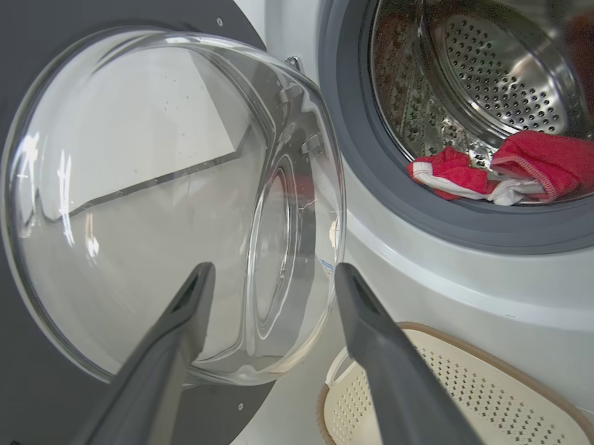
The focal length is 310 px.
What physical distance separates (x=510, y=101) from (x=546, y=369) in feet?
1.53

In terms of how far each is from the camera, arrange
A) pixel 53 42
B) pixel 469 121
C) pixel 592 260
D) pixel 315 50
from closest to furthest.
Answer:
pixel 53 42 → pixel 592 260 → pixel 315 50 → pixel 469 121

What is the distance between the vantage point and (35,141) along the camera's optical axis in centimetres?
14.6

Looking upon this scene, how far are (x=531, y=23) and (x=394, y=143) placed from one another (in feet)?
1.00

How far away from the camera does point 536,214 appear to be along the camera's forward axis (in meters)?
0.34

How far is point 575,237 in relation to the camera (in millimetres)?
277

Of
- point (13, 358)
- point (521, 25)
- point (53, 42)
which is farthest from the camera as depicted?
point (521, 25)

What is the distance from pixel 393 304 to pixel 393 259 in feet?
0.36

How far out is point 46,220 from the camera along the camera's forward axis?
15.1 centimetres

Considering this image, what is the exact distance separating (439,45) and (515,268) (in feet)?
1.62

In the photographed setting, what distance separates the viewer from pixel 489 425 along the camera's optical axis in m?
0.46

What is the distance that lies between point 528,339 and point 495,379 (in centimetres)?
10.4

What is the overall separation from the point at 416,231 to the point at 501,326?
5.92 inches

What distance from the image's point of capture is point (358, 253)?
0.52 metres

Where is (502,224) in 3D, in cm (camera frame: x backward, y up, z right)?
(-35.0, -0.3, 22.1)

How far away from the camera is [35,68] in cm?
15.0

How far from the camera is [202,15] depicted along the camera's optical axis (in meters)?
0.26

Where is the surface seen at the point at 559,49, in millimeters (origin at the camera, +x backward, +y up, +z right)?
(-506, 265, 402)

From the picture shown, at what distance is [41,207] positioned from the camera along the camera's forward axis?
0.488 feet

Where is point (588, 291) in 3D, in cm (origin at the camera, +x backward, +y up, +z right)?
(-29.7, -6.5, 27.2)

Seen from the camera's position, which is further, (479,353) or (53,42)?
(479,353)

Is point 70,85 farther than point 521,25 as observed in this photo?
No

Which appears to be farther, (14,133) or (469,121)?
(469,121)
